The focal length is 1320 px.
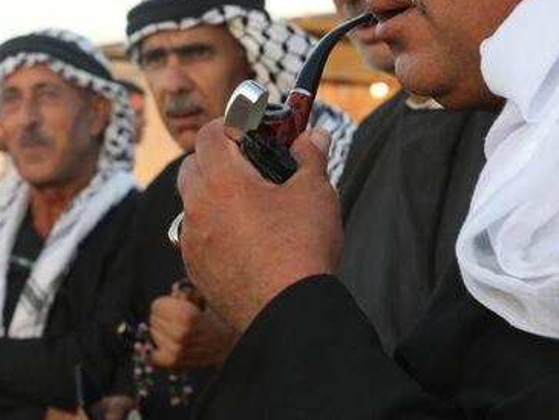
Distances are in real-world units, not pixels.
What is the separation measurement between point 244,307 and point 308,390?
171mm

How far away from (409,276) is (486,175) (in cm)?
89

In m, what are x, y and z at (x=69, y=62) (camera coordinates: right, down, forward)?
(-0.75, -0.53, 4.65)

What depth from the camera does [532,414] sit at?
4.38ft

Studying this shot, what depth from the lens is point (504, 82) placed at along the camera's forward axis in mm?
1556

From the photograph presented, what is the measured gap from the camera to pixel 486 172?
5.20ft

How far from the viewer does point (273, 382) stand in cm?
148

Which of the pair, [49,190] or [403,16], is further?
[49,190]

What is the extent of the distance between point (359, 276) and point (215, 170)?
1014 mm

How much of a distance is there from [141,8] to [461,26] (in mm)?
2615

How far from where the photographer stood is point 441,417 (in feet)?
4.66

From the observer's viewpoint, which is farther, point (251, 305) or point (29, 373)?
point (29, 373)

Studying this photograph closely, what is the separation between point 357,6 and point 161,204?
0.83 meters

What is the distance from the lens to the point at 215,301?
162 centimetres

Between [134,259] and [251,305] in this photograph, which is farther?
[134,259]

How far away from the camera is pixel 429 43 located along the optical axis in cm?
173

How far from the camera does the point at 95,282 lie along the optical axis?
167 inches

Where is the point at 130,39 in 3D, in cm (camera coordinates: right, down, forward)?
(-48, -55, 424)

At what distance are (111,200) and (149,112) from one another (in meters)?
12.5

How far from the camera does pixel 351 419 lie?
139cm

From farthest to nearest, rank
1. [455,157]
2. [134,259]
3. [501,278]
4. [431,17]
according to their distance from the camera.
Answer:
[134,259] → [455,157] → [431,17] → [501,278]

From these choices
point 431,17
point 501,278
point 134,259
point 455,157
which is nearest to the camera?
point 501,278

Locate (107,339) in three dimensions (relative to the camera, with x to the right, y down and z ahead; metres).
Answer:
(-0.53, 0.40, 4.03)
